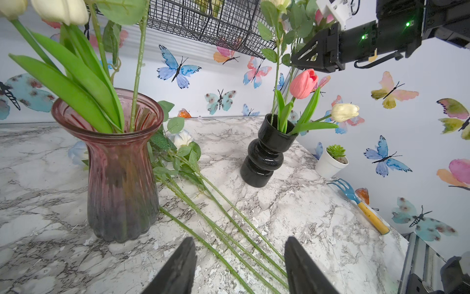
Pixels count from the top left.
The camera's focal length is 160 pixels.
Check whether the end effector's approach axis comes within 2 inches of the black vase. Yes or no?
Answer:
No.
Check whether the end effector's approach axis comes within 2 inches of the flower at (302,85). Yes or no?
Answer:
No.
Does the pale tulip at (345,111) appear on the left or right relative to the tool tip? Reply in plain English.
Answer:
Aligning the TCP with the pale tulip at (345,111) requires a shift to the right.
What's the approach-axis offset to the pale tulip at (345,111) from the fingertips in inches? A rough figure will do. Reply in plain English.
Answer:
To be level with the pale tulip at (345,111), the gripper must still advance 9 inches.
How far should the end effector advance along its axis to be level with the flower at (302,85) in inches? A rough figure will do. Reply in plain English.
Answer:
The along-axis distance from the fingertips to the flower at (302,85) works out to 8 inches.
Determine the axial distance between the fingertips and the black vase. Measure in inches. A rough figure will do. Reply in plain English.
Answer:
Ignoring sideways offset, the black vase is ahead of the fingertips along the approach axis by 12 inches.
